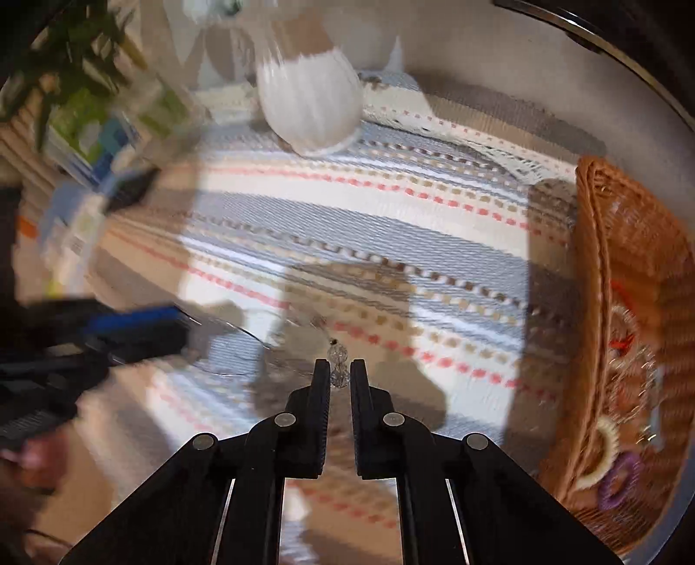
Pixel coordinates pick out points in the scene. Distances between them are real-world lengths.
[request] Distance from the point at (170, 327) to the point at (534, 206)? Tell me briefly.
[reply] Roughly 0.279m in a straight line.
[request] Is the point at (381, 183) nearer to the point the photo was taken from than the point at (269, 371)? Write 1 for yes and 0 for no.
[reply] 0
[request] does the point at (444, 154) sit closer to the lens than the point at (170, 327) does
Write 1 for yes and 0 for no.
[reply] 0
[request] What distance is the point at (226, 323) from the camera at? Tell me briefly.
[reply] The depth is 0.209m.
[request] How far into the scene is the point at (448, 91), counting from the camera? Tell me briefly.
[reply] It's about 0.205m away.
[request] How far does the camera sit from the point at (534, 206)? Tell me briefly.
[reply] Estimated at 0.182m.
[request] How far would I have to move to get from the point at (226, 323) to the point at (448, 91) in a straight line? Tell me briefly.
[reply] roughly 0.318m
[request] Distance from the point at (444, 154) to the point at (269, 371)? Tell me briefly.
[reply] approx 0.245m
